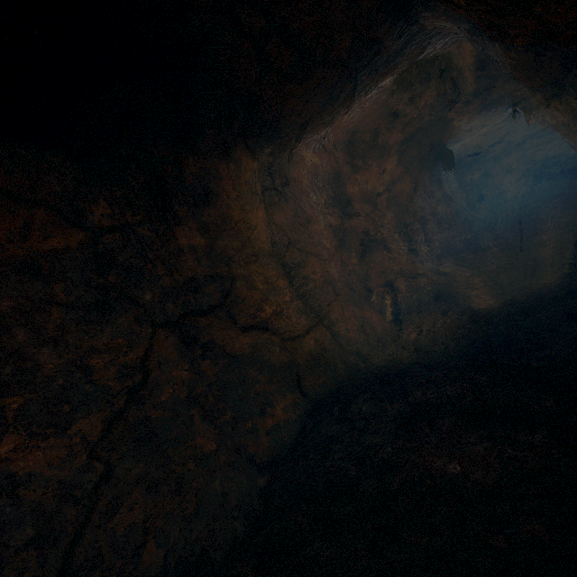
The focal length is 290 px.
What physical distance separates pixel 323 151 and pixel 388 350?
15.9 feet

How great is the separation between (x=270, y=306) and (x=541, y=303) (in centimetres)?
449

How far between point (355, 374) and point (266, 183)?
167 inches

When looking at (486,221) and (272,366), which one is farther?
(486,221)

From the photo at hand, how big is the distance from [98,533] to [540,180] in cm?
2745

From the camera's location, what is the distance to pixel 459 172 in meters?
18.6

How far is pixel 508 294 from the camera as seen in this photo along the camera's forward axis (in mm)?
6035

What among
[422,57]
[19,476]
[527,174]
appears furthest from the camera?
[527,174]

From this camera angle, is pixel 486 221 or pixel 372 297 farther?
pixel 486 221

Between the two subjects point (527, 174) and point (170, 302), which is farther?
point (527, 174)

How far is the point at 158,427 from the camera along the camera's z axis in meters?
3.57

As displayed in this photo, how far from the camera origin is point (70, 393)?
3438 mm

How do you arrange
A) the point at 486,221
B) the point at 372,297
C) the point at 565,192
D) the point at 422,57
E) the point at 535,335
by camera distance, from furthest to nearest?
the point at 486,221 → the point at 565,192 → the point at 372,297 → the point at 422,57 → the point at 535,335

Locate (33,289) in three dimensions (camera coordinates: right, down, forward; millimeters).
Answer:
(-2833, 15, 3209)

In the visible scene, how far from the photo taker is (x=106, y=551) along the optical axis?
2.97 m

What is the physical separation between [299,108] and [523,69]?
294 cm

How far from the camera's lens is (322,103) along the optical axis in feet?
15.1

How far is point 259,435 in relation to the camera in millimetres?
4270

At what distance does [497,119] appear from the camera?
13.7 m

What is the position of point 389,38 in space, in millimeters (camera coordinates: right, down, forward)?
(1356, -3376, 3893)

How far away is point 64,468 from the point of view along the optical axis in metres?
3.21

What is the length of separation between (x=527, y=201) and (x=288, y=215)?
1789 cm

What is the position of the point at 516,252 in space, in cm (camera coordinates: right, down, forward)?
(653, -102, 827)
